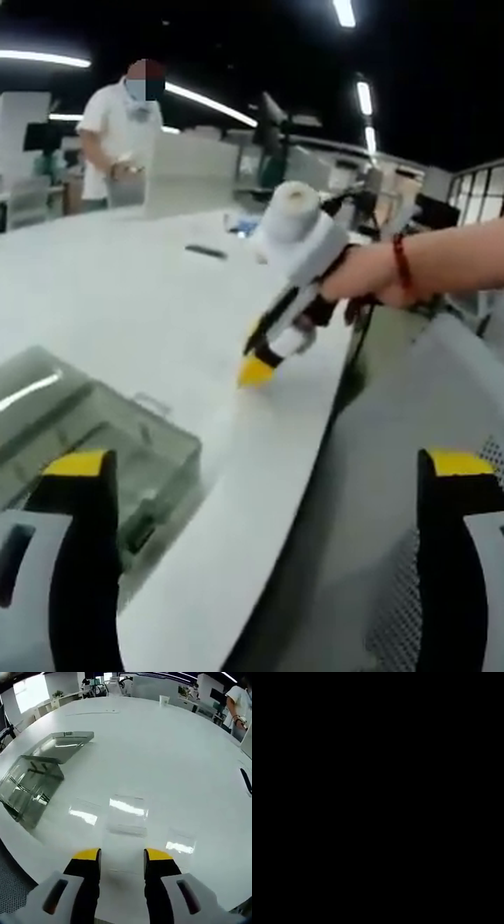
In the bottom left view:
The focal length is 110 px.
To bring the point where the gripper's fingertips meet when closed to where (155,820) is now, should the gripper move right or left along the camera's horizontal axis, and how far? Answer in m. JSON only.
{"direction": "right", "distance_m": 0.038}

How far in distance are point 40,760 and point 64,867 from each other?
201 millimetres

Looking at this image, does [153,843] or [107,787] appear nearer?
[153,843]

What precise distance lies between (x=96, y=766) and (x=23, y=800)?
175mm

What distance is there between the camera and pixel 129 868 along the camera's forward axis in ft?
0.379

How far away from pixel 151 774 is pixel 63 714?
2.210ft

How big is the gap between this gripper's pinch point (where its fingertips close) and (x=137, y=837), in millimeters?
16

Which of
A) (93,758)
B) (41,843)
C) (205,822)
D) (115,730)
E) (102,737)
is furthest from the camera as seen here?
(115,730)

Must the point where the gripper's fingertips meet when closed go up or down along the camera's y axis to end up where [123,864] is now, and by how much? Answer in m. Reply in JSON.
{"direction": "down", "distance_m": 0.025}

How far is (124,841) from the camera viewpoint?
13.3 centimetres

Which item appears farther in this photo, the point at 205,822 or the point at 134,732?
the point at 134,732

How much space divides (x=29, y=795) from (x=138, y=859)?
0.234 meters

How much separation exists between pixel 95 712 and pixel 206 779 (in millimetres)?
515

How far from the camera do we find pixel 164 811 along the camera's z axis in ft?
0.509

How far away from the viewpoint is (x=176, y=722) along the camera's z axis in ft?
1.162

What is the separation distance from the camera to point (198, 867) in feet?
0.363

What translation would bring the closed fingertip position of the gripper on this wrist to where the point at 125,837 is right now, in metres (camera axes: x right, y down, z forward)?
(-0.003, -0.005, 0.008)

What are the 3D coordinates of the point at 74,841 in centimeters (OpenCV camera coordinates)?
(-6.9, 6.0, 12.9)

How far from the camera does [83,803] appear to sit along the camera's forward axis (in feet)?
0.519

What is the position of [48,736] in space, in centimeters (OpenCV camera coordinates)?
(-22.8, -18.7, 23.0)

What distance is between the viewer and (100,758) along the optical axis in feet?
0.685

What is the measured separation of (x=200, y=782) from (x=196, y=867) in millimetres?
159

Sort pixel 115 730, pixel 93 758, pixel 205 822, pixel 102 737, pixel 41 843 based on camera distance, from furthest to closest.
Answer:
1. pixel 115 730
2. pixel 102 737
3. pixel 93 758
4. pixel 205 822
5. pixel 41 843

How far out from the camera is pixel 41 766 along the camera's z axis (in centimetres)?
17.6

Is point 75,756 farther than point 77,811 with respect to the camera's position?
Yes

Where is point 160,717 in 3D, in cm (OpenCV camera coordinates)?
(15.8, -34.9, 36.8)

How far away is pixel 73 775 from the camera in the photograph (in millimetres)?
187
